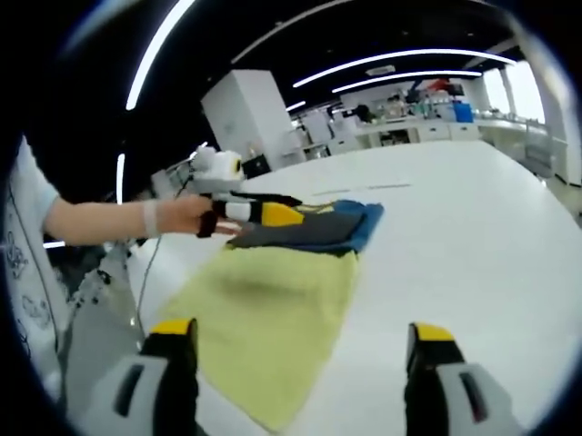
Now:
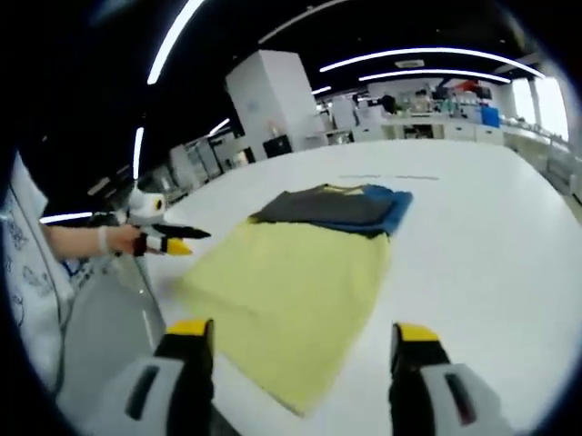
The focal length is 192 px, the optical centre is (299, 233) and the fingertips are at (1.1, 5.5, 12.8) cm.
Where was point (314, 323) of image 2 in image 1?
[285, 344]
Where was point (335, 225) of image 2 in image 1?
[304, 246]
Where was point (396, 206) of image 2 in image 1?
[365, 221]
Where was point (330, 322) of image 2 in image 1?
[300, 343]
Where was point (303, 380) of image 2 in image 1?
[276, 399]
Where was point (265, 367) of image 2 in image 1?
[241, 387]
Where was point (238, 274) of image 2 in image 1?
[215, 302]
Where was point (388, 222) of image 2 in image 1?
[357, 238]
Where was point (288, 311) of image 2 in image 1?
[261, 334]
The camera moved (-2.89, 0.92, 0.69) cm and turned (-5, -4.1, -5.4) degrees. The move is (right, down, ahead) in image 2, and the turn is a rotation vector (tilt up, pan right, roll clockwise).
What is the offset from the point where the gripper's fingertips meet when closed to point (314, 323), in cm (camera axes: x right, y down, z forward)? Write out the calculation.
In image 1: (285, 344)
Lens distortion: too large to triangulate
Estimated depth ≈ 19.1 cm
Right of the camera ≈ 1.6 cm
Down from the camera ≈ 9.8 cm
From the fingertips = (right, down, depth) - fingertips = (1.6, 9.8, 19.1) - (1.1, 5.5, 12.8) = (0.5, 4.3, 6.3) cm
Between the fingers? no
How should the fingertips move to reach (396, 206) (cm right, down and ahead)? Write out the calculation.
In image 1: (365, 221)
Lens distortion: too large to triangulate
Estimated depth ≈ 31.4 cm
Right of the camera ≈ 17.5 cm
Down from the camera ≈ -4.9 cm
From the fingertips = (right, down, depth) - fingertips = (17.5, -4.9, 31.4) - (1.1, 5.5, 12.8) = (16.4, -10.4, 18.6) cm
Between the fingers? no
